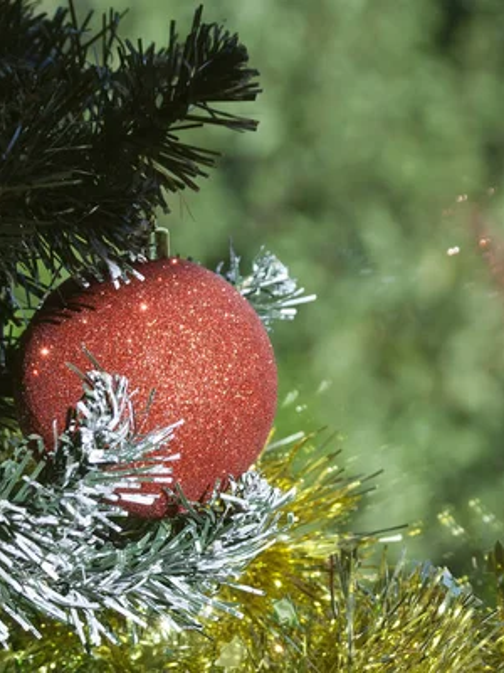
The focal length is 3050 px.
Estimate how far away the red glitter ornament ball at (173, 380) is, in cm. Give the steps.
Edge pixels: (19, 386), (278, 386)
Actual size ≈ 7.0 cm
Size in pixels = 278 - 19 = 259 px
Depth = focal length * actual size / size in pixels = 3050 * 7.0 / 259 = 82.4 cm
